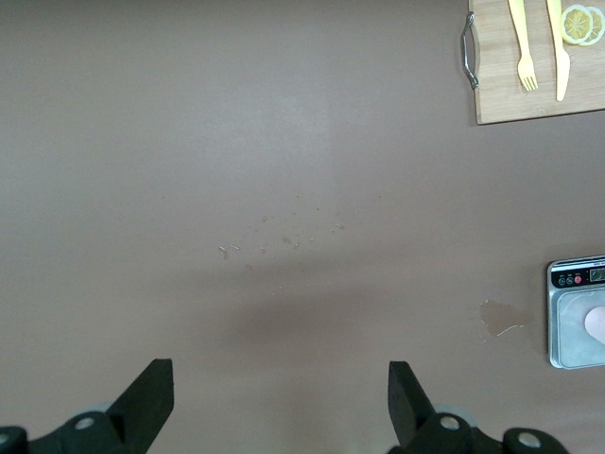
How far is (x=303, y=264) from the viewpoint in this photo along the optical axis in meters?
0.639

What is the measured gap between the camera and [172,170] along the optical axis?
60.5 cm

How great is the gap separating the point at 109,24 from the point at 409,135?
0.511 meters

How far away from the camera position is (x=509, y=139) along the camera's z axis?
623mm

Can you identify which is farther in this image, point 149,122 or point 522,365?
point 522,365

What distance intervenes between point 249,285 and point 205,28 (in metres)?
0.424

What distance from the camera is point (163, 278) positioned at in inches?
24.87

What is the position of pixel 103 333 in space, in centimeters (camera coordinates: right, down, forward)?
(-35.6, 18.0, 64.0)

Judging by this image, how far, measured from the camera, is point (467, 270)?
0.655m

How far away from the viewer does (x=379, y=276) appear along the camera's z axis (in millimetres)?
649

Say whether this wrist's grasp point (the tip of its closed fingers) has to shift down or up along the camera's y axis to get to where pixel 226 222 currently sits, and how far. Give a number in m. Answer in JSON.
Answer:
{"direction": "up", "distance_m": 0.076}

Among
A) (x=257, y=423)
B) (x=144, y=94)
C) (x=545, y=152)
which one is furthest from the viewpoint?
(x=257, y=423)

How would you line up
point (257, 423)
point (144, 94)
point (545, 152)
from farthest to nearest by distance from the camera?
1. point (257, 423)
2. point (545, 152)
3. point (144, 94)

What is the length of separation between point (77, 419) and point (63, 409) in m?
0.718

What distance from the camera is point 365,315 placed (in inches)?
25.92

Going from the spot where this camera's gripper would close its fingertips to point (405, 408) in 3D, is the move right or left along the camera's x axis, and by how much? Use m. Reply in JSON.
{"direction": "right", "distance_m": 0.044}

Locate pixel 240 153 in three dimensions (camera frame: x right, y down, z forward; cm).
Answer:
(-10.7, -12.8, 60.6)

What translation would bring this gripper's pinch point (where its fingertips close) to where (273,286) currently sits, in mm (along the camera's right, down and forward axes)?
(-45, 34, 478)

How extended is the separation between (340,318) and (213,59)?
48.6 cm

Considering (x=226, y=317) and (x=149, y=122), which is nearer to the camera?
(x=149, y=122)

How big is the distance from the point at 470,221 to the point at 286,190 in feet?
1.070

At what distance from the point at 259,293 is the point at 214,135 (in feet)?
0.913

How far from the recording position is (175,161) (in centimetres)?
60.3

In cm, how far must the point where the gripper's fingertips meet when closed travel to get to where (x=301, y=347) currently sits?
51.9

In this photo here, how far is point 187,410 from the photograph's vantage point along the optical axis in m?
0.669

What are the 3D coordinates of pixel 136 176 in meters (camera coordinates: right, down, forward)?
(-0.279, -0.091, 0.604)
